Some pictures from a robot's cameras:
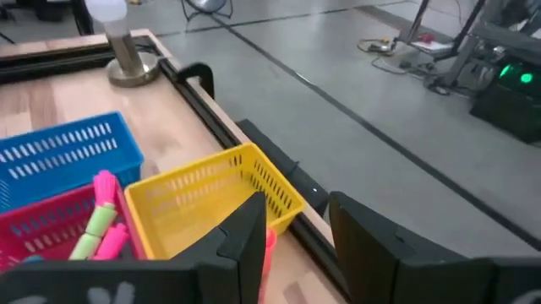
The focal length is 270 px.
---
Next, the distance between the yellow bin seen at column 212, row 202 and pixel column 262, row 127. It's about 5.0 feet.
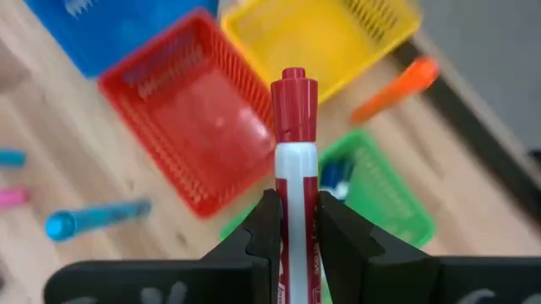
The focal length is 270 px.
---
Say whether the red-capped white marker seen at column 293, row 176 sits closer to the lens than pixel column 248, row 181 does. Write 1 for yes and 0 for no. 1
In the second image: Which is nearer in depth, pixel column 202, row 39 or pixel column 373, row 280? Should be pixel column 373, row 280.
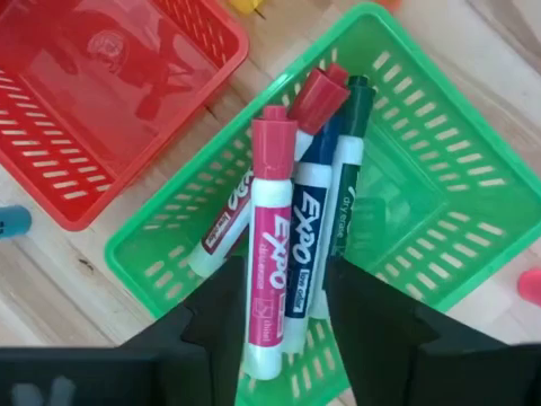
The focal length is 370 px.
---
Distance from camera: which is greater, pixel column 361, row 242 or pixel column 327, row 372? Pixel column 361, row 242.
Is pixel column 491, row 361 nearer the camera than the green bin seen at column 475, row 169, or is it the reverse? Pixel column 491, row 361 is closer to the camera.
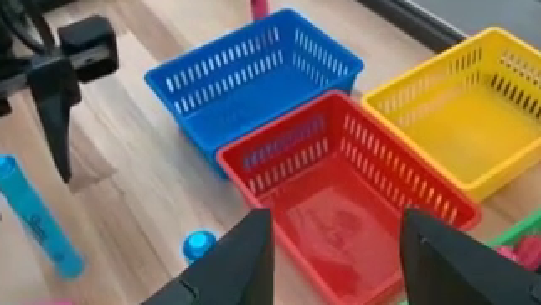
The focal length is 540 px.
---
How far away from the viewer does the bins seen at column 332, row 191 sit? 1.4 feet.
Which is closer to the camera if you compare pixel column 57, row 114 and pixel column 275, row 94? Going with pixel column 57, row 114.
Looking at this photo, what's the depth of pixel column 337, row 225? I'd estimate 1.3 feet.
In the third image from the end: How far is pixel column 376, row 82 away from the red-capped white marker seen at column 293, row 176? About 0.8 feet, straight-line.
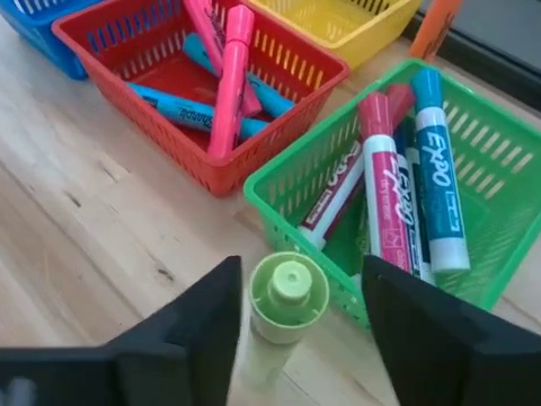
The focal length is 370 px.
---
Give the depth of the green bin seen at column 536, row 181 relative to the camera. The camera is 0.7 feet from the green bin seen at column 536, row 181.
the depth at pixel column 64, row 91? Looks like 0.9 feet.
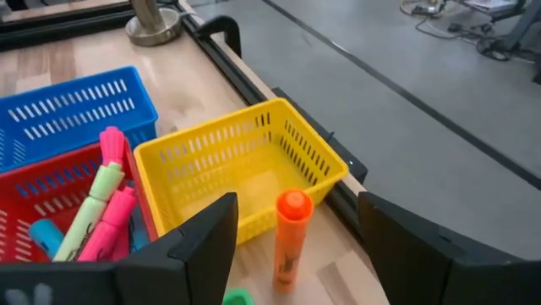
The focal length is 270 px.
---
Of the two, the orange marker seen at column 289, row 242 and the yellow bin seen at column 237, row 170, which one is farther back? I think the yellow bin.
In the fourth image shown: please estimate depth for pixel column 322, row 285 1.0 feet or so.
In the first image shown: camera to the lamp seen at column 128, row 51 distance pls I'd estimate 1.6 feet.
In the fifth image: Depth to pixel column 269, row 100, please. I'd estimate 0.8 feet.
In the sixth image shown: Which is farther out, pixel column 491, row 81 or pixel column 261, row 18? It's pixel column 261, row 18.
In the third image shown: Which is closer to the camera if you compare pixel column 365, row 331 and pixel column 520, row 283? It's pixel column 365, row 331.
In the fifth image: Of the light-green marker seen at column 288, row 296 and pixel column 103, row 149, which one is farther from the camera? Pixel column 103, row 149, by depth.
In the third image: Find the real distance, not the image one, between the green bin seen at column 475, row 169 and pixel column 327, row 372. ~0.4 feet
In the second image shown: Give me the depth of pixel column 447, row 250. It's 0.9 feet away.
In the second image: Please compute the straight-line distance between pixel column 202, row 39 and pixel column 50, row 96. It comes to 0.6 feet.
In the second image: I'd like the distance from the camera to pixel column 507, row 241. Approximately 0.9 feet.
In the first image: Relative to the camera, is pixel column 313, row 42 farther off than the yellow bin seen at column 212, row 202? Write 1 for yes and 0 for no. 1
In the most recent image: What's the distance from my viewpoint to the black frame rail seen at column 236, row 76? The black frame rail seen at column 236, row 76 sits about 1.3 feet away.
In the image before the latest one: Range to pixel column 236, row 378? The depth is 0.6 feet.
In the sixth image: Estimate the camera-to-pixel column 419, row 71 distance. That's 6.5 feet.
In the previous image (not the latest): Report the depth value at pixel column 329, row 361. The depth is 0.6 feet.
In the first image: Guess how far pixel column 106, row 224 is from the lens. Close to 0.8 feet.
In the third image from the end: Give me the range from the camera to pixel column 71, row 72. It's 1.2 feet away.
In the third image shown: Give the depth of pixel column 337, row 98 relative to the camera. Roughly 0.5 feet.
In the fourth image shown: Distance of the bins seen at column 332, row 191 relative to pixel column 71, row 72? It's about 0.7 feet.
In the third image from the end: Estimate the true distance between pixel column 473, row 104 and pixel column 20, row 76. Close to 1.2 feet.
